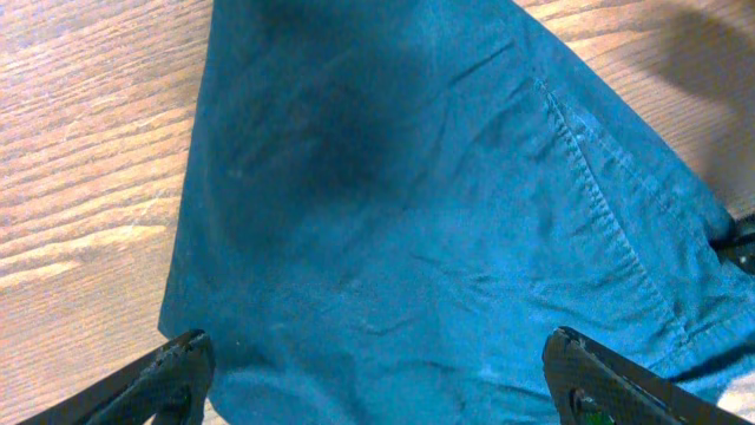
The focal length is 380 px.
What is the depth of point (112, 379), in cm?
6.6
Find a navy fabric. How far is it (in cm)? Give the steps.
Pixel: (441, 207)
Edge pixels: (181, 211), (724, 211)
Apparent size = 724 - 181 = 543 px
Actual size ≈ 35.2 cm
Distance from the camera = focal length * actual size / apparent size = 380 * 35.2 / 543 = 24.6 cm
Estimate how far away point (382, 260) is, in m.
0.249
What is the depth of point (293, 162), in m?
0.245
